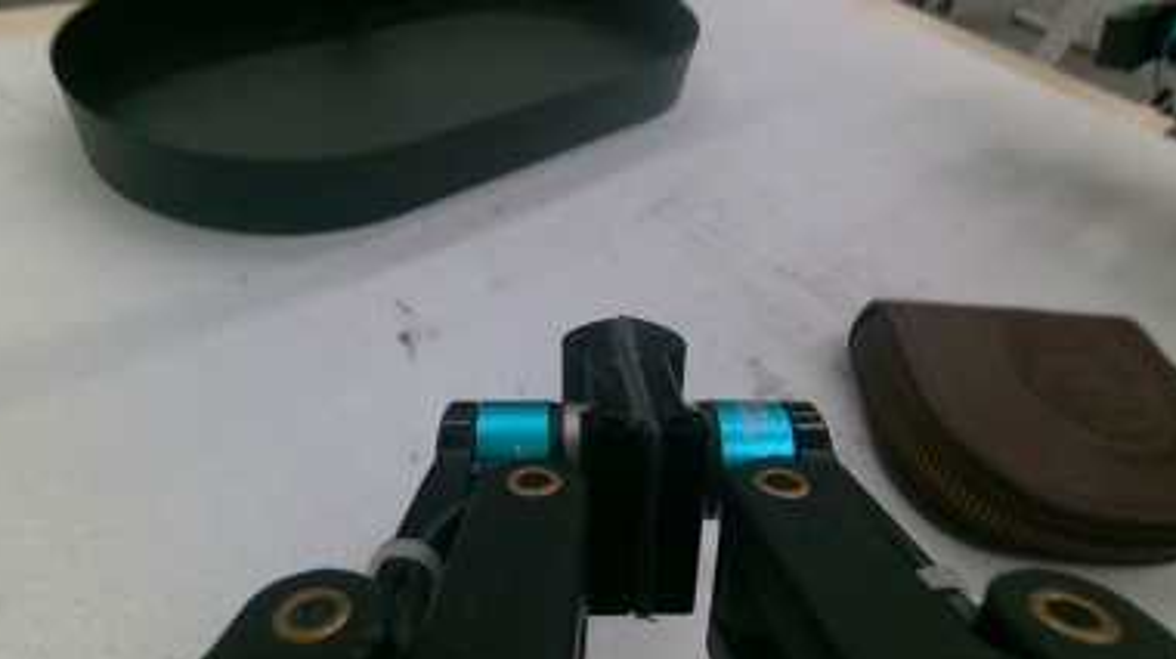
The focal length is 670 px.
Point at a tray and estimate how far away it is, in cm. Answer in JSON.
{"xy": [366, 171], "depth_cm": 22.7}
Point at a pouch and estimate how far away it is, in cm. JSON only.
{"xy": [1053, 419], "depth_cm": 18.8}
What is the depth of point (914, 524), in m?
0.19
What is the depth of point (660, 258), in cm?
25.8
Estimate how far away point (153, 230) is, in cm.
22.4
